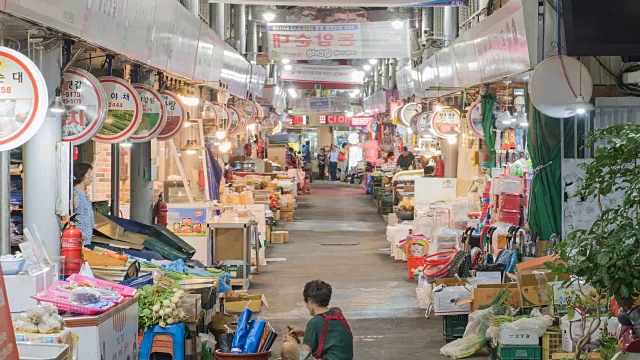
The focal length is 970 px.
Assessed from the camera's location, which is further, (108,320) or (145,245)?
(145,245)

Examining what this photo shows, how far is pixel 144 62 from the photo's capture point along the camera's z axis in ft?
36.3

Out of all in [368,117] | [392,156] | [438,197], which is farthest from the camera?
[368,117]

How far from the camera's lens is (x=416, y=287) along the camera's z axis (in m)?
16.0

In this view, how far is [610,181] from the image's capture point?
18.8 feet

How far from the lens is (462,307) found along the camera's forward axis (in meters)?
11.8

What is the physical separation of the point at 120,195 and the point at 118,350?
850cm

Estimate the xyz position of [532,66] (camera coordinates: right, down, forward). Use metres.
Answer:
(2.41, -1.28, 10.95)

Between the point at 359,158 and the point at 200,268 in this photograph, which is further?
the point at 359,158

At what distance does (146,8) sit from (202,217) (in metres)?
4.88

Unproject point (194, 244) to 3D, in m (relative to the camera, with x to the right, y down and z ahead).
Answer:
(-1.93, 0.99, 14.88)

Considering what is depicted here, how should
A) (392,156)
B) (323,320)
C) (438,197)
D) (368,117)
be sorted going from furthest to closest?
(368,117) > (392,156) > (438,197) > (323,320)

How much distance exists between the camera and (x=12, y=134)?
6684 mm

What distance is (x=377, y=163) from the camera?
4256 centimetres

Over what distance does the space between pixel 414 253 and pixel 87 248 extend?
321 inches

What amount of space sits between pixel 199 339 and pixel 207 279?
119 centimetres

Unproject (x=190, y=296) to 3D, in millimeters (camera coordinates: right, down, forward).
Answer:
(-1241, 1117, 9266)

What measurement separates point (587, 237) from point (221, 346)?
4.09 metres

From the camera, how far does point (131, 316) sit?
26.6ft

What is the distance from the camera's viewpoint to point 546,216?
11.7m

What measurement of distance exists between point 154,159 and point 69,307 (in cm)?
996

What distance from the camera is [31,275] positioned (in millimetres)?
6973

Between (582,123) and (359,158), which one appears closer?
(582,123)
